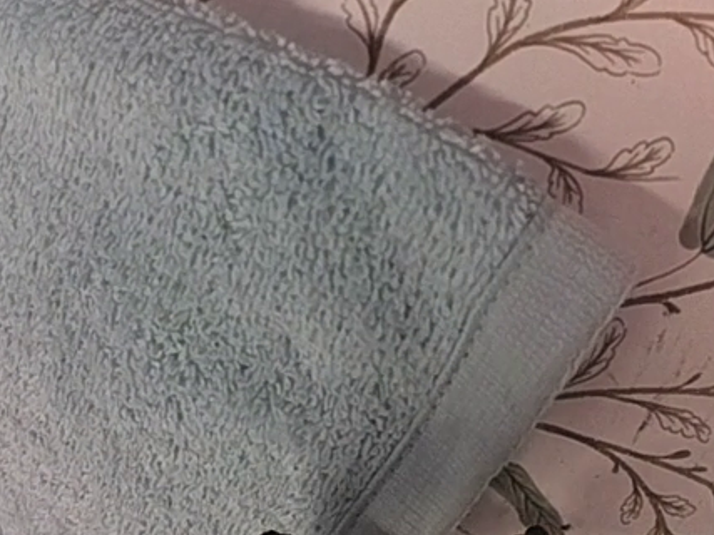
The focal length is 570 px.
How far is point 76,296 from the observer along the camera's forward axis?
10.1 centimetres

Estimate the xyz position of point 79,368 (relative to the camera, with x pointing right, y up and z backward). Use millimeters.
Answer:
(-56, -20, -105)

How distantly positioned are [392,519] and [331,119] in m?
0.07

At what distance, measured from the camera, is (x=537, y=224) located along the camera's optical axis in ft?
0.27

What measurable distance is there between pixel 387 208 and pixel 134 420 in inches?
2.59

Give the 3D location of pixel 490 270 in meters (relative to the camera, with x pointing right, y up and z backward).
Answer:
(0.021, 0.000, -0.086)

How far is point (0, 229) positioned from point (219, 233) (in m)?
0.05

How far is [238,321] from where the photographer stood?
9.6 centimetres

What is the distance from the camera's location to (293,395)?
0.10m

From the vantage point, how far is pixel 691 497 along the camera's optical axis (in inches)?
3.69

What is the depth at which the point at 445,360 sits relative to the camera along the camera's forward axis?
0.09 metres

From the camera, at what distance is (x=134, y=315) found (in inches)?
3.92

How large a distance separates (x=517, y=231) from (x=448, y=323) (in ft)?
0.06

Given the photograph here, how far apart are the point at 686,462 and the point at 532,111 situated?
0.07 metres

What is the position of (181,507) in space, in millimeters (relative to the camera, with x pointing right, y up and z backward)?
(-37, -50, -109)

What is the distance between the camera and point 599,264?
0.08 metres

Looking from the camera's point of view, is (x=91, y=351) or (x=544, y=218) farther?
(x=91, y=351)

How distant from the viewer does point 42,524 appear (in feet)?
0.40

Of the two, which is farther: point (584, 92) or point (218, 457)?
point (218, 457)

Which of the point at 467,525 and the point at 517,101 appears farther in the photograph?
the point at 467,525

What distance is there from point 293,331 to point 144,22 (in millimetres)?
58
